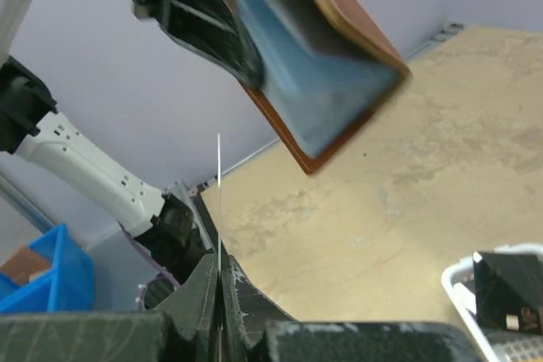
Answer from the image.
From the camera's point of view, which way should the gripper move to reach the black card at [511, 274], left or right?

right

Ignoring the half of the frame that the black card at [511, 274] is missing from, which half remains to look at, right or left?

right

